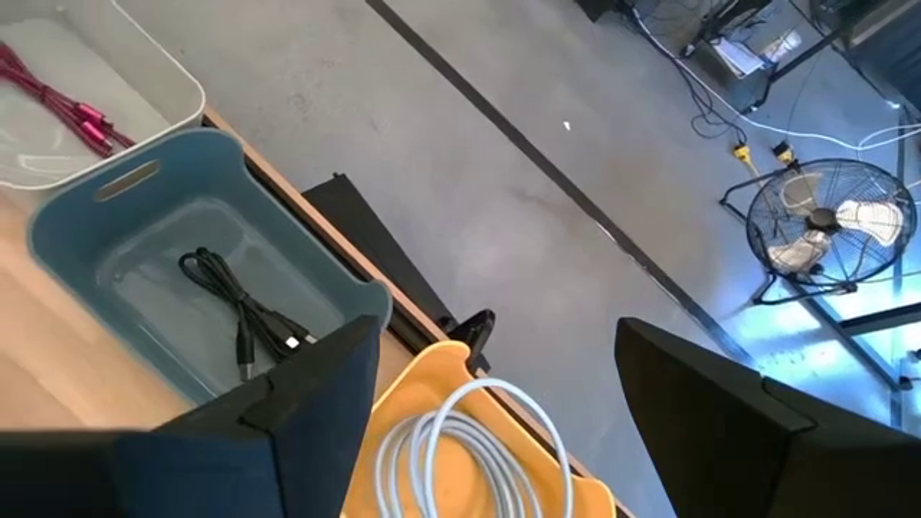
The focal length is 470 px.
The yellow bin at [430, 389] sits 0.314 meters from the gripper's fingertips.
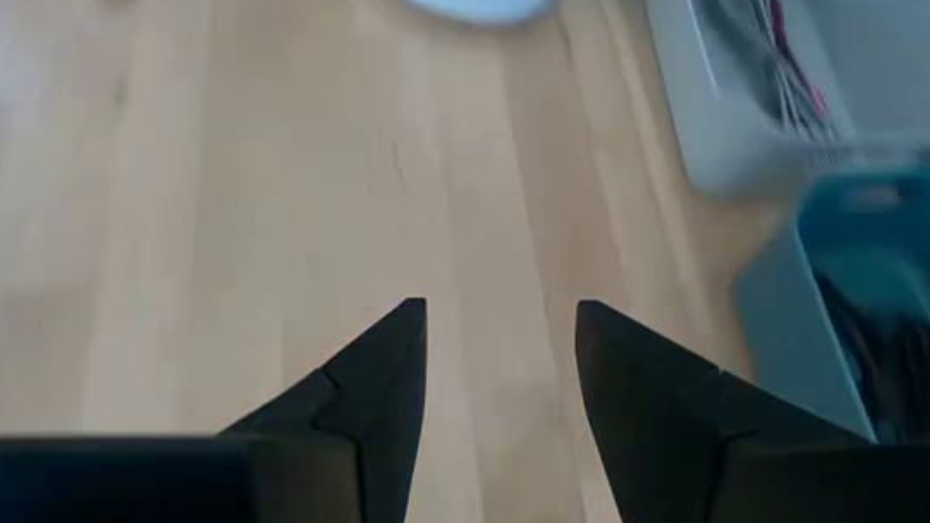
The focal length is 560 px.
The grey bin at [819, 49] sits 0.404 meters from the gripper's fingertips.
